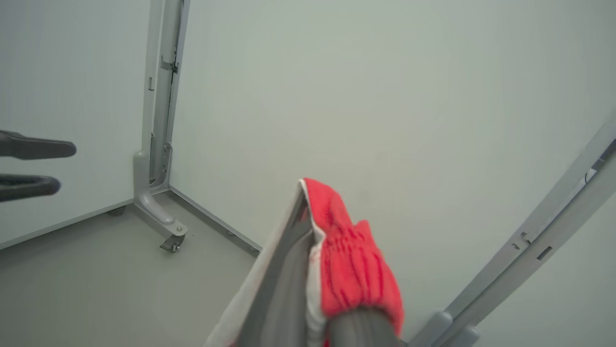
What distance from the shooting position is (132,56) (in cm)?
52.6

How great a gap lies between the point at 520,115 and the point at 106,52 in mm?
826

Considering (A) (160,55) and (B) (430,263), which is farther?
(A) (160,55)

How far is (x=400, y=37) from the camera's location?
1.487 ft

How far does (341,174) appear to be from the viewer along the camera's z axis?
1.882ft

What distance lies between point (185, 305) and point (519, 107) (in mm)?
834

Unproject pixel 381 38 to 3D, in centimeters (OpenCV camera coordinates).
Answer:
(14.8, -26.5, 46.7)

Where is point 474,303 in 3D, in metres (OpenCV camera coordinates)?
(0.380, 0.299, 0.520)

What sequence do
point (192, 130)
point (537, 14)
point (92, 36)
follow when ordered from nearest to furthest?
1. point (537, 14)
2. point (92, 36)
3. point (192, 130)

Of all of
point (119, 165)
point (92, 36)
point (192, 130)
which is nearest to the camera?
point (92, 36)

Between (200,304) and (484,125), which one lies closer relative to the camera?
(484,125)

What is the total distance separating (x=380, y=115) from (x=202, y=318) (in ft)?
2.080

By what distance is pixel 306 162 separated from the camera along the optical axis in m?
0.603

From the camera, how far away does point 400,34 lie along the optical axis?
1.483 feet

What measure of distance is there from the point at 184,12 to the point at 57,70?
1.126ft

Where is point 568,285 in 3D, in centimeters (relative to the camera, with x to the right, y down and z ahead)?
(51.8, 22.5, 43.5)

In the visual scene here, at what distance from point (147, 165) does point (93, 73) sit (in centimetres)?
27.7

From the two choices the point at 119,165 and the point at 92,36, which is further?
the point at 119,165

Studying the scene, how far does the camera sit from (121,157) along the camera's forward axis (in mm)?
622

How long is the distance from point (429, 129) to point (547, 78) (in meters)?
0.201

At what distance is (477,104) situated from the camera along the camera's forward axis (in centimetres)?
43.3

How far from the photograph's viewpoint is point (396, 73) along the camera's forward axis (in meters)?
0.472

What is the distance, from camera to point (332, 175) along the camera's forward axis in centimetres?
58.3
